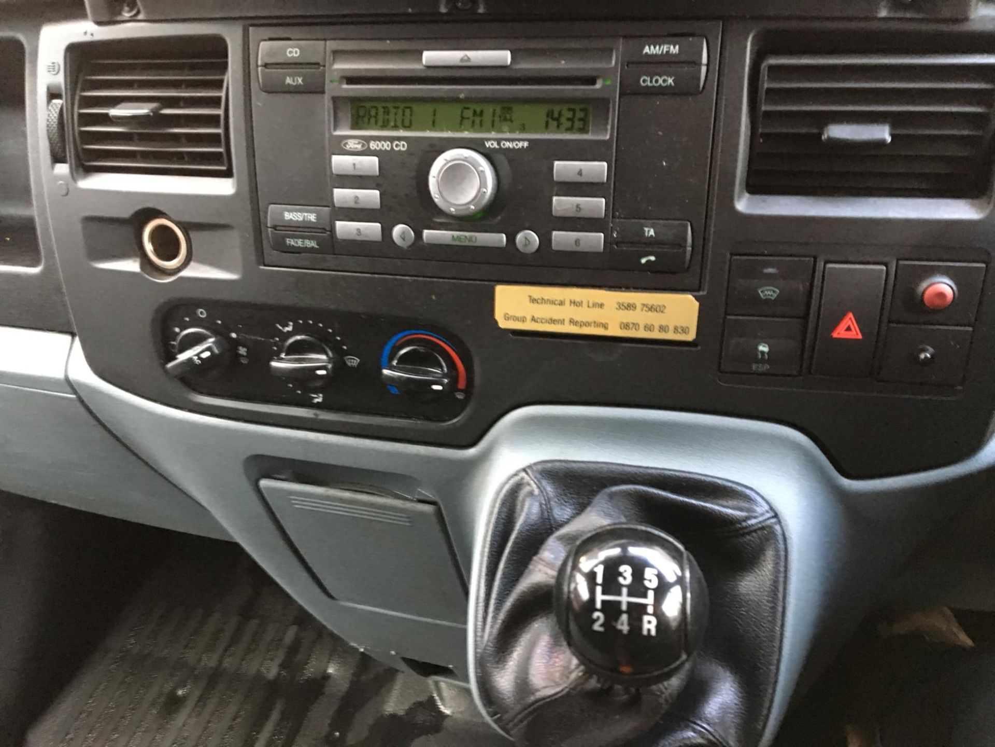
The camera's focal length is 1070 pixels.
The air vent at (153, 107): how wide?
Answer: ~76 mm
